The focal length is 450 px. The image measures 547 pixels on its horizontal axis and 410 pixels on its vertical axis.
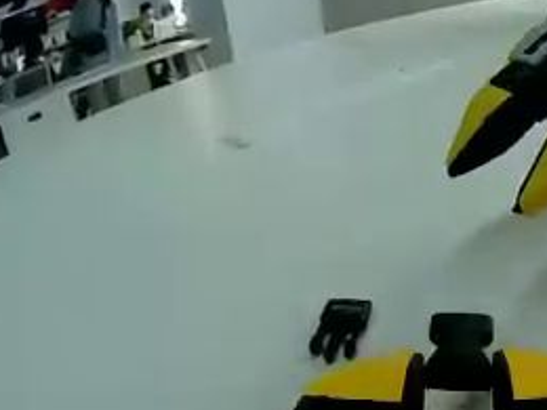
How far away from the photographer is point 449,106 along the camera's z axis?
15.39 inches

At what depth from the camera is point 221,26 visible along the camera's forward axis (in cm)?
257.5

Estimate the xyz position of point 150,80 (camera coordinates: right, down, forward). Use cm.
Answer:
(-124.1, -110.0, 408.3)

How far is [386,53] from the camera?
0.70 meters

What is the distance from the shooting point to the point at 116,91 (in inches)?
147.67

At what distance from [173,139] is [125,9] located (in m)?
5.54

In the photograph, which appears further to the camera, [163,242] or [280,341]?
[163,242]

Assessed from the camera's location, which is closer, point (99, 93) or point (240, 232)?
point (240, 232)

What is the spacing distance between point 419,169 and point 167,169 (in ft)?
0.85

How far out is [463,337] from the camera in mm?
127

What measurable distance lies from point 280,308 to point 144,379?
0.253ft

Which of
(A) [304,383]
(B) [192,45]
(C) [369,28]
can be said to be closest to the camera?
(A) [304,383]

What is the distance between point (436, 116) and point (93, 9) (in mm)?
3829

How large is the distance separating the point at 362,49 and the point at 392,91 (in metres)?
0.35

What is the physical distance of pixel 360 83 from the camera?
55.5cm

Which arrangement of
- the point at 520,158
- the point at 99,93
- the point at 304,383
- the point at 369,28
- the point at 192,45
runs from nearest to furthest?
1. the point at 304,383
2. the point at 520,158
3. the point at 369,28
4. the point at 192,45
5. the point at 99,93

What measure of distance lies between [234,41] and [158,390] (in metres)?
2.59

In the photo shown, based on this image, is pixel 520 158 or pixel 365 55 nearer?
pixel 520 158

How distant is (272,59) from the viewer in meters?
0.93

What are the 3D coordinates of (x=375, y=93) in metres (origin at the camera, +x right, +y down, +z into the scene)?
(0.115, -0.128, 0.491)

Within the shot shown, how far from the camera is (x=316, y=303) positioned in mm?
207

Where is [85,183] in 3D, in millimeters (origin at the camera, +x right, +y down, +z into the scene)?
(-224, -16, 489)

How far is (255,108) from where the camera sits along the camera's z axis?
57.6 centimetres
